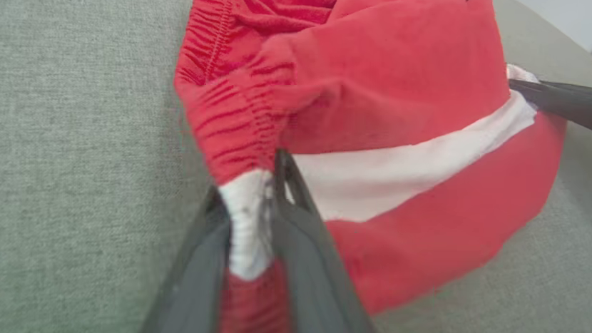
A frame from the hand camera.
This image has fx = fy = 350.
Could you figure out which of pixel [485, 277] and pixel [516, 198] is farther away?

Pixel [516, 198], by depth.

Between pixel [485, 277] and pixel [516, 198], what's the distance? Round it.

roughly 7 cm

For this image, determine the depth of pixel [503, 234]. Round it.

About 20 cm from the camera.

